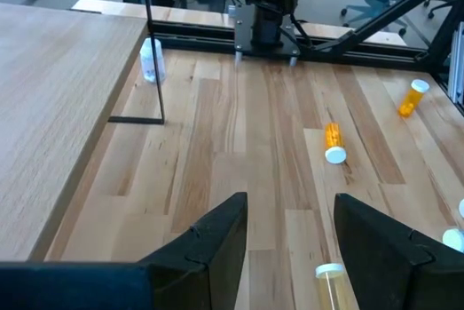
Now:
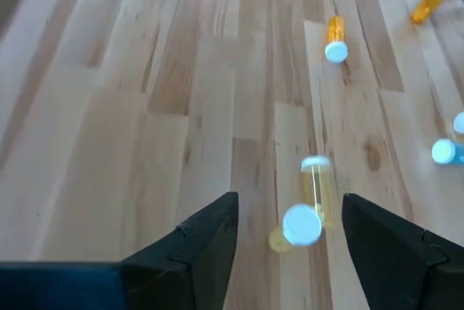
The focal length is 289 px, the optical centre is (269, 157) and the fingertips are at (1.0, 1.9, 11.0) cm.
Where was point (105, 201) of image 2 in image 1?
out of view
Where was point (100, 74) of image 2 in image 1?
[128, 202]
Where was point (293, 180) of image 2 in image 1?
[310, 290]
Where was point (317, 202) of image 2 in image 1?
out of view
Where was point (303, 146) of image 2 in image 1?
[316, 251]
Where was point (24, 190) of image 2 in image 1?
out of view
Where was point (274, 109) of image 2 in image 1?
[285, 217]
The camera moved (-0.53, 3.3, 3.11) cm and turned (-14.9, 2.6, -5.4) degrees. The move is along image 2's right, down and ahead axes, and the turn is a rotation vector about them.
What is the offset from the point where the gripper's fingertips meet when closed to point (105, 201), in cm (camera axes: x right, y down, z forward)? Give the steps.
Same point in image 1: out of view, so can't triangulate
Depth ≈ 22.9 cm
Right of the camera ≈ -13.2 cm
Down from the camera ≈ 3.5 cm
Offset = (right, down, depth) - fingertips = (-13.2, 3.5, 22.9) - (1.0, 1.9, 11.0) = (-14.2, 1.6, 11.9) cm
Between the fingers? no
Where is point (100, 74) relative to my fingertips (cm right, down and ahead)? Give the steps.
Same point in image 1: (128, 202)
Lens distortion: small
Corrected for the turn = (128, 202) rotated by (14.9, -2.6, 5.4) degrees = (111, 112)
Parallax in y = 112 - 74 = 38 px
Pixels from centre = 112 - 157 = -45 px
Depth = (focal length * move down - pixels from centre * move ahead) / parallax = (289 * 3.3 - (-45) * 3.11) / 38 = (953.7 - (-139.95)) / 38 = 1093.65 / 38 = 28.8 cm
Right of the camera ≈ -17.1 cm
Down from the camera ≈ -8.3 cm
Offset = (right, down, depth) - fingertips = (-17.1, -8.3, 28.8) - (1.0, 1.9, 11.0) = (-18.1, -10.2, 17.8) cm
Between the fingers? no
